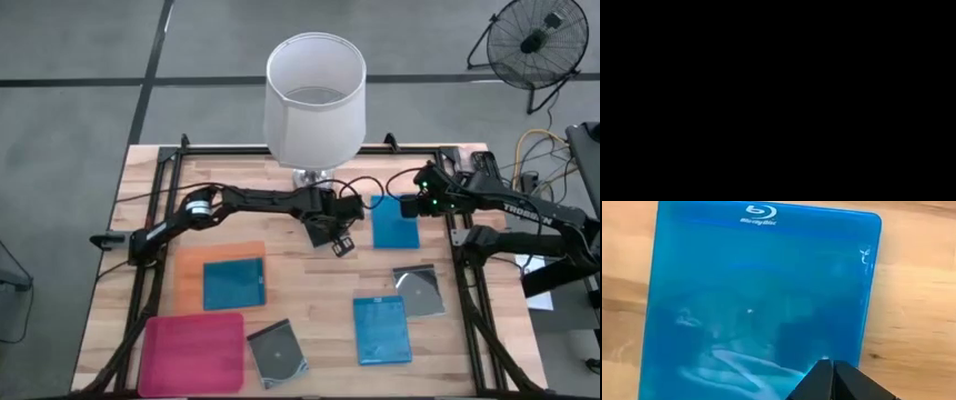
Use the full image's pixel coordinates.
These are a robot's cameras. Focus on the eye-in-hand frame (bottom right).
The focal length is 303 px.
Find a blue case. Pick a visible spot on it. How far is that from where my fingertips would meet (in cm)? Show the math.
Where the fingertips would meet: at (838, 376), depth ~ 10.9 cm
Blue case: at (756, 309), depth ~ 18.0 cm
Forward = object depth - fingertip depth = 18.0 - 10.9 = 7.1 cm
Right of the fingertips ~ -4.2 cm
Down from the fingertips ~ -2.8 cm
Distance = sqrt(forward**2 + right**2 + down**2) = sqrt(7.1**2 + (-4.2)**2 + (-2.8)**2) = 8.7 cm
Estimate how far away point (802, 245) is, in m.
0.17
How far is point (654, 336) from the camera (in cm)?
19.3
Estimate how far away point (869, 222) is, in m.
0.16
